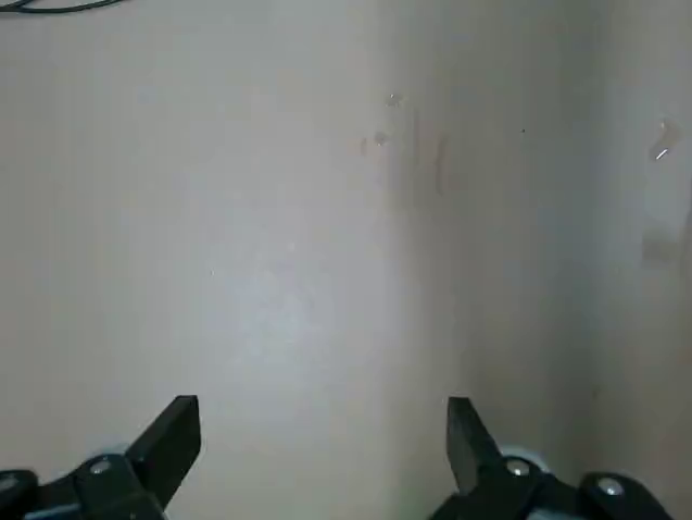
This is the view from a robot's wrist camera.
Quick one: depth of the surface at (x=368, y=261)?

57.3 cm

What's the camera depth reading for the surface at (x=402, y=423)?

60.0 cm

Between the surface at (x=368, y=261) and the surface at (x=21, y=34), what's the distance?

53.1 cm

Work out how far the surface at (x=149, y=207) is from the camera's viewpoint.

56.9 cm

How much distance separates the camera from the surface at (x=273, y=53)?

53.9 cm

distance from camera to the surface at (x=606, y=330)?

57.7 cm

